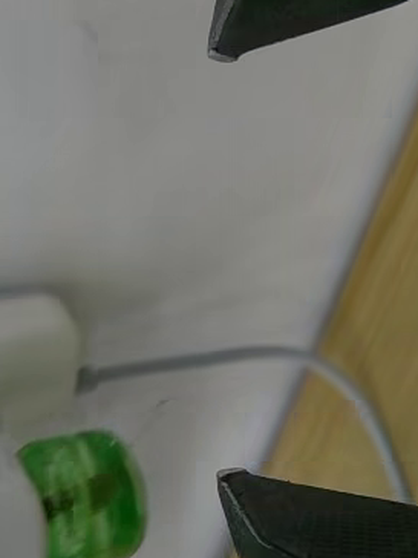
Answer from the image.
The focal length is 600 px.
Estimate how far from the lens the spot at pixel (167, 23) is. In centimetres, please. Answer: approx. 22.8cm
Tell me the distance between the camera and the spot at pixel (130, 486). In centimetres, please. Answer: approx. 18.6cm
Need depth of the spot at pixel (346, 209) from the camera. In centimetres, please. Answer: approx. 34.3cm
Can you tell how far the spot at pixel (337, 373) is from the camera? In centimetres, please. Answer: approx. 33.9cm
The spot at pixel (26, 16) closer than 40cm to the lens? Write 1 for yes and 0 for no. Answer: 1
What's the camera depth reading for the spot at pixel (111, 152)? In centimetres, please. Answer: approx. 23.7cm
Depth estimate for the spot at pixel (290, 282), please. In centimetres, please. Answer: approx. 35.1cm
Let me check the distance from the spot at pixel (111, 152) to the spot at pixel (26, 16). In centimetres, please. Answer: approx. 5.9cm
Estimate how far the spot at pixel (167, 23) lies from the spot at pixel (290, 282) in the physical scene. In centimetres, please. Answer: approx. 16.8cm
